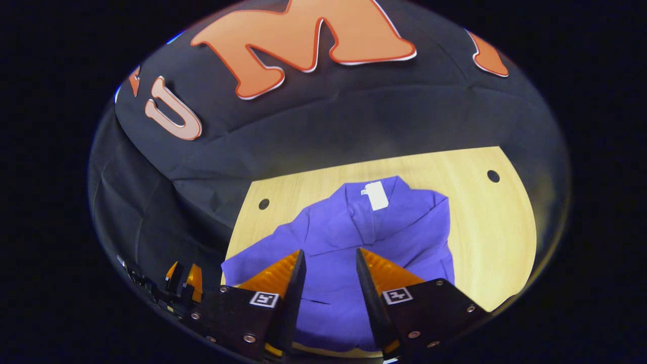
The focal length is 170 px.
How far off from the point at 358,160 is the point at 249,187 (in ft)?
1.63

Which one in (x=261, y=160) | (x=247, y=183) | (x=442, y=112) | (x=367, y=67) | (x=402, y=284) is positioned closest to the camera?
(x=402, y=284)

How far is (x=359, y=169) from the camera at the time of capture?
1.790 ft

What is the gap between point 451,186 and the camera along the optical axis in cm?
37.4

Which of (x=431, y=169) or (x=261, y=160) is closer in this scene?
(x=431, y=169)

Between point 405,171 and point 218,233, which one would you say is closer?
point 405,171

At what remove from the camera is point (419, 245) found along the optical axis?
0.32 m

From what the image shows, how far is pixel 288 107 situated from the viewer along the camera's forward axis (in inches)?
12.13

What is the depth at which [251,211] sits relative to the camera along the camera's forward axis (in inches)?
24.07

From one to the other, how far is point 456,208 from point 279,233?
1.754ft

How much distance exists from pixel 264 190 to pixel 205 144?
1.090 feet

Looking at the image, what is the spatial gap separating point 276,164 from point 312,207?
0.21m

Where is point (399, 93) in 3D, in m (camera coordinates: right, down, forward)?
(0.153, -0.216, 0.256)

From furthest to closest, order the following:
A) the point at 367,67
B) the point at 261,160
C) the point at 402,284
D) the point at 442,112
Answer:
the point at 261,160 → the point at 442,112 → the point at 367,67 → the point at 402,284

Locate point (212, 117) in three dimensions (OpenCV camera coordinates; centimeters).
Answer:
(-29.1, -20.2, 30.8)

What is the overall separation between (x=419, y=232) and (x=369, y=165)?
30.2 cm

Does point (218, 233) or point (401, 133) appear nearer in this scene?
point (401, 133)

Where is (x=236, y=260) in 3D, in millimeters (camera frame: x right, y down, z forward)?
(-311, 294, 456)

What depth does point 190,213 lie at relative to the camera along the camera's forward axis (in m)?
0.66

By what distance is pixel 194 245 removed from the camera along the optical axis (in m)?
0.77

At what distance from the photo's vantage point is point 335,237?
0.41m

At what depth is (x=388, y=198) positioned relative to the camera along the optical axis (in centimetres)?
42.8

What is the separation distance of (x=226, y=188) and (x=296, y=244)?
0.43 metres
